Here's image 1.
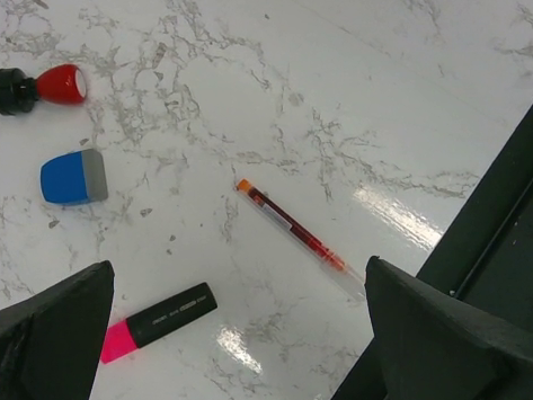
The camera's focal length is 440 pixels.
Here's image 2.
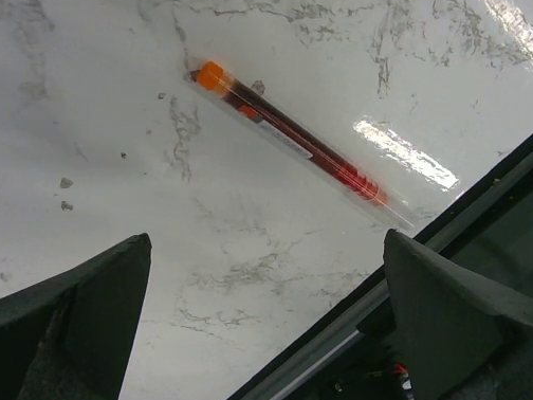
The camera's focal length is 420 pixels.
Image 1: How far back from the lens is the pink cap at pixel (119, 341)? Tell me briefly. 34.8cm, roughly.
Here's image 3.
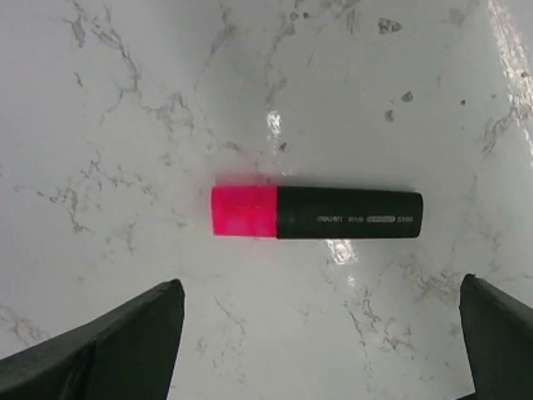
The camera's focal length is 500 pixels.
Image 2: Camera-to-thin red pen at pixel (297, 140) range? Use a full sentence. The camera is 17.1cm from the thin red pen at pixel (297, 140).
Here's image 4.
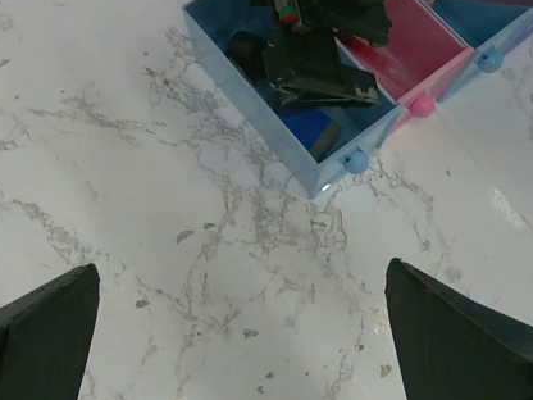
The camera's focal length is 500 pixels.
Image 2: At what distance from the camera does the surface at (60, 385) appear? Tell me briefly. The depth is 8.7cm.
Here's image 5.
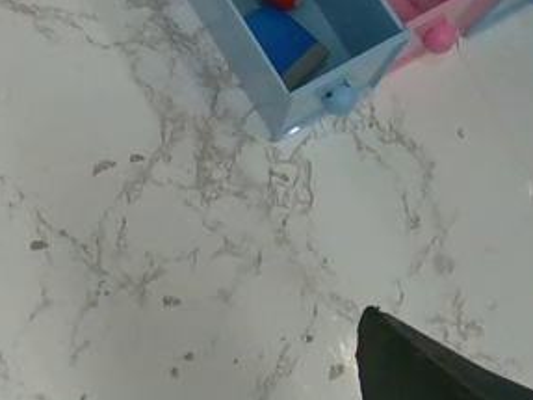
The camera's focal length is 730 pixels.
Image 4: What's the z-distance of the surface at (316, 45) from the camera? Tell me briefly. 28.2cm from the camera.
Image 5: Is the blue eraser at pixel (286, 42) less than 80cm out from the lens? Yes.
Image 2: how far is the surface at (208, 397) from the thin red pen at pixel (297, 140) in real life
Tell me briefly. They're about 24.1cm apart.
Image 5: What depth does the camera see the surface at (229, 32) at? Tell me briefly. Estimated at 42.8cm.
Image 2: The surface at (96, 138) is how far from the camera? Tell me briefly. That's 16.1cm.
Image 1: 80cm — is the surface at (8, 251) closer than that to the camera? Yes.
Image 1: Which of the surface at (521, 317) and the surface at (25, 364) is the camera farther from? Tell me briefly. The surface at (521, 317).
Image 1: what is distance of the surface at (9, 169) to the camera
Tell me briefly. 39.6cm or so.
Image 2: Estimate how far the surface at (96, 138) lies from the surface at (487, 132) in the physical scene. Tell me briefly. The distance is about 18.1cm.
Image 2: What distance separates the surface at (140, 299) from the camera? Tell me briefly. About 13.9cm.
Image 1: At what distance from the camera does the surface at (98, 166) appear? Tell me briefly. 38.1cm or so.
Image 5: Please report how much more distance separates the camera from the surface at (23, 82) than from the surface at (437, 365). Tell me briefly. 32.9cm.
